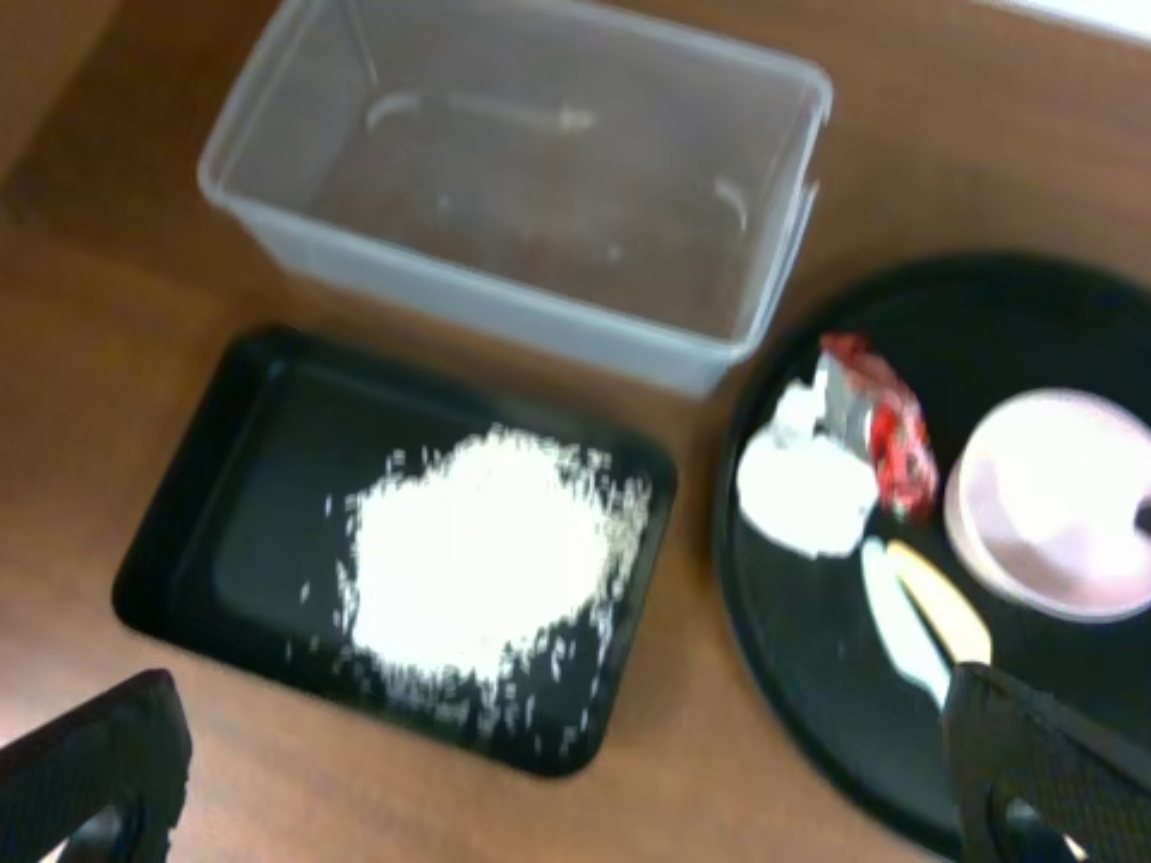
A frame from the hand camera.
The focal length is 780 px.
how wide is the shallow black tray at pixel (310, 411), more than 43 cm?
No
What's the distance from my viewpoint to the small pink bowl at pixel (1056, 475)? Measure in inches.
I'd estimate 17.9 in.
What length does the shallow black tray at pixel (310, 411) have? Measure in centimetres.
About 27.4 cm.
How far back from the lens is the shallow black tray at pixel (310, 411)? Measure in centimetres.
Depth: 47.5 cm.
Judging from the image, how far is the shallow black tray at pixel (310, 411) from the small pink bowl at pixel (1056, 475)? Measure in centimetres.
Around 44.6 cm.
